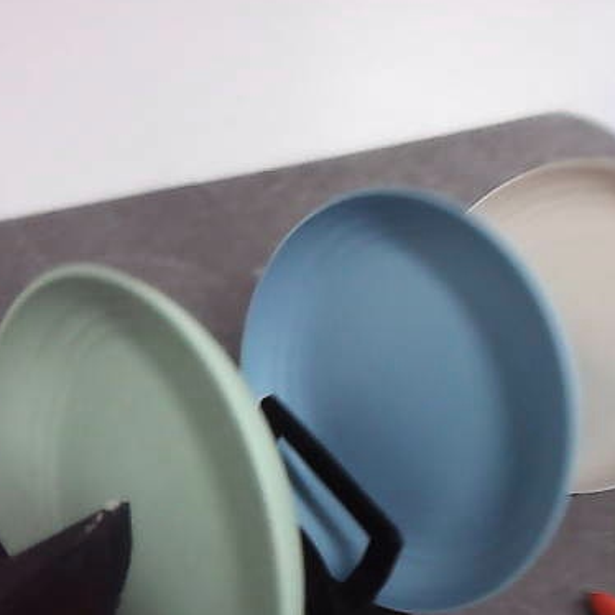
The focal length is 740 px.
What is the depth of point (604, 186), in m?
0.468
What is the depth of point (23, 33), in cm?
51.5
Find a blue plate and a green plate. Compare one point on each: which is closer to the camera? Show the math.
Blue plate: at (398, 329), depth ≈ 38.4 cm
Green plate: at (110, 400), depth ≈ 30.9 cm
Comparison: 30.9 < 38.4
Answer: green plate
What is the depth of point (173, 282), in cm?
57.4
